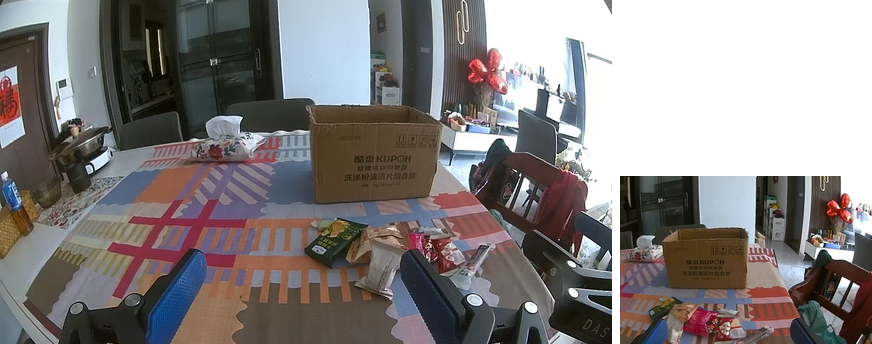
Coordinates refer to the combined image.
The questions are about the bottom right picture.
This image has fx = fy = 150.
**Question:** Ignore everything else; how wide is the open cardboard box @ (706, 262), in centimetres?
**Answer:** 23.0

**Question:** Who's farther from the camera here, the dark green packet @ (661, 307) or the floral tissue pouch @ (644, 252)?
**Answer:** floral tissue pouch

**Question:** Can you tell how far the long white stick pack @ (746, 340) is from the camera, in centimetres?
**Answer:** 25.2

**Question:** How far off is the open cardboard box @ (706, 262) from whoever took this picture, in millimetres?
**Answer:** 391

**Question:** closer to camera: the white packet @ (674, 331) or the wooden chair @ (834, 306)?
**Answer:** white packet

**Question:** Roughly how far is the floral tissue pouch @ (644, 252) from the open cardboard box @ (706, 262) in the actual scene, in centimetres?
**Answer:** 40.8

